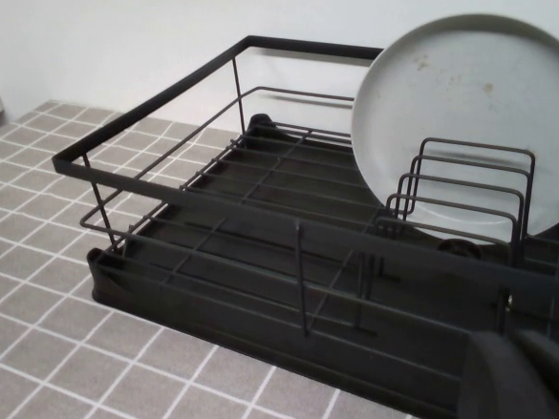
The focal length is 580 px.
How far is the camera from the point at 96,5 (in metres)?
0.694

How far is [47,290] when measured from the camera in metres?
0.480

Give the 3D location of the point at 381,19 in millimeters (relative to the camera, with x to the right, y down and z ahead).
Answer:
(101, -188, 578)

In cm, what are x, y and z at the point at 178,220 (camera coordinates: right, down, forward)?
(-9.6, 1.1, 54.7)

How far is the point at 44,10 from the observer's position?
2.380ft

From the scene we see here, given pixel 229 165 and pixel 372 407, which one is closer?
pixel 372 407

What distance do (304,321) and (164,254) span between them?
0.520 feet

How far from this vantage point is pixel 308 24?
1.999ft

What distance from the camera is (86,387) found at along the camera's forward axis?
396 mm

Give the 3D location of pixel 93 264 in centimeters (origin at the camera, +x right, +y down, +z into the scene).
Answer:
(-15.0, 4.5, 46.7)

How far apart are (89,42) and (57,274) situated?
35.5 cm

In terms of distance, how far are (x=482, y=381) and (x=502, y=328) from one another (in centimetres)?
33.5

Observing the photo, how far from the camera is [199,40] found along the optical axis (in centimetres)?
67.3

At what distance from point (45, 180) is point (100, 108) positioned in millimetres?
180

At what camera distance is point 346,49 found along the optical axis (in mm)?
600

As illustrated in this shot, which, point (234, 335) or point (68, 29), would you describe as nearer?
point (234, 335)

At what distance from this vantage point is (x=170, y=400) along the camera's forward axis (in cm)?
38.4

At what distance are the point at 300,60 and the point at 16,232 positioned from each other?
341mm

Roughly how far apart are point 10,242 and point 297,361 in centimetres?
30.1

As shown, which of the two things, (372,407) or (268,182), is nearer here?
(372,407)

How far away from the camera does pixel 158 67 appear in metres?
0.715
